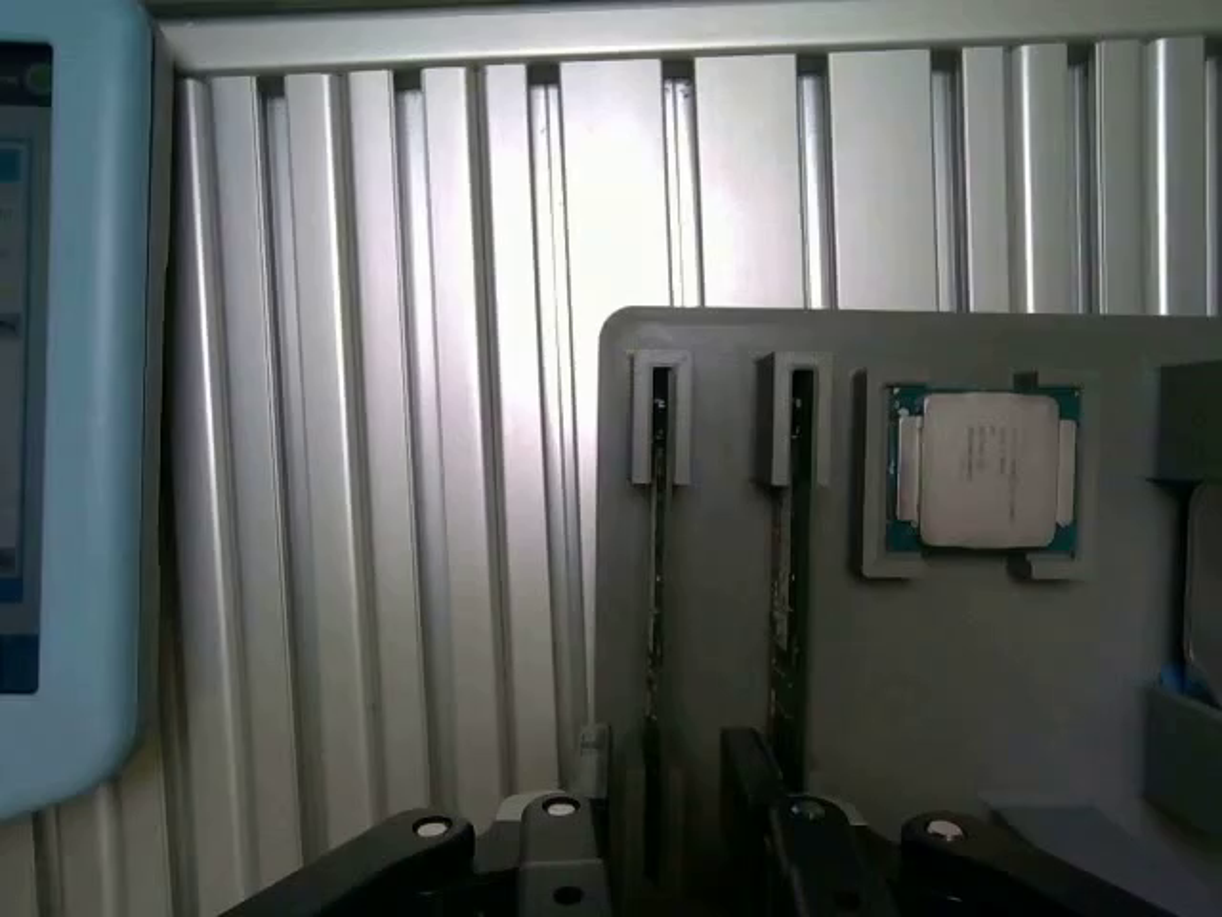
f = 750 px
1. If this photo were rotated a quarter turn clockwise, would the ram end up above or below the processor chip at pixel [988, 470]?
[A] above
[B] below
A
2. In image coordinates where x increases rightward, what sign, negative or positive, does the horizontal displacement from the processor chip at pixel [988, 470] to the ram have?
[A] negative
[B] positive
A
